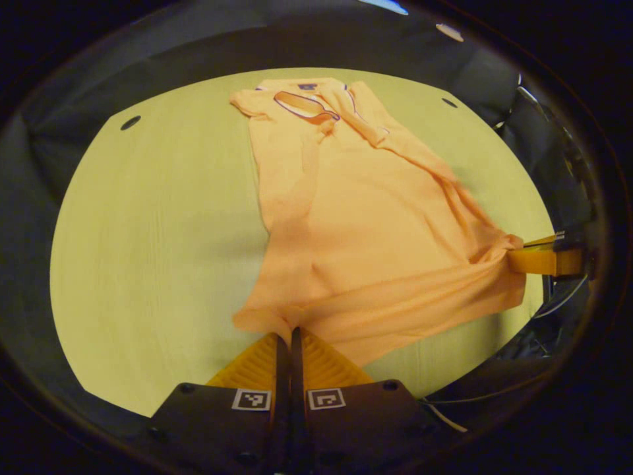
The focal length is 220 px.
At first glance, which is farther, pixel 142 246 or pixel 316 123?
pixel 316 123

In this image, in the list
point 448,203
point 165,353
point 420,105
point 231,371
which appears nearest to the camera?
point 231,371

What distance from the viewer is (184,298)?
18.2 cm

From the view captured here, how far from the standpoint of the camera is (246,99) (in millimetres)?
313

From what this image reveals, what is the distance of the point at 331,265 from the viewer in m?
0.209

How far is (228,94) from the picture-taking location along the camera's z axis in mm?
339

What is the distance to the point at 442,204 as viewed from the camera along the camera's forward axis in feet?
0.843

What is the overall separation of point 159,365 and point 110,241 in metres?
0.208

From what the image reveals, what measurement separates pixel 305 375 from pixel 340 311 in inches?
4.11

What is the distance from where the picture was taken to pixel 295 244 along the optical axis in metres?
0.215

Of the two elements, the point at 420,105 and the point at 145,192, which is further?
the point at 420,105

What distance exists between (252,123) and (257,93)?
12.8 cm

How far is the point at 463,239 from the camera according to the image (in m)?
0.238

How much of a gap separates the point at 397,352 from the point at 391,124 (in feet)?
1.238

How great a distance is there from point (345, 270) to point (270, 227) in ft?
0.307

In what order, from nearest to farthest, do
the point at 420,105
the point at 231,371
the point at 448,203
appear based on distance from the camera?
the point at 231,371
the point at 448,203
the point at 420,105

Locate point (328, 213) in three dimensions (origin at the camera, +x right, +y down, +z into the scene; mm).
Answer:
(14, -30, 231)

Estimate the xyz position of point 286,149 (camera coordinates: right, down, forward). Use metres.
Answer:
(-0.037, -0.136, 0.262)

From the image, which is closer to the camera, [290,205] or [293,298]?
[293,298]

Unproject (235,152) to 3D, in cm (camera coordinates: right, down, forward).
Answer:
(-11.0, -13.8, 26.0)

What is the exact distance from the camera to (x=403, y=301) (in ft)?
0.638

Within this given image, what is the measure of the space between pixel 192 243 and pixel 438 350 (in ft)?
1.056

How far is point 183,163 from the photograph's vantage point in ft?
0.819
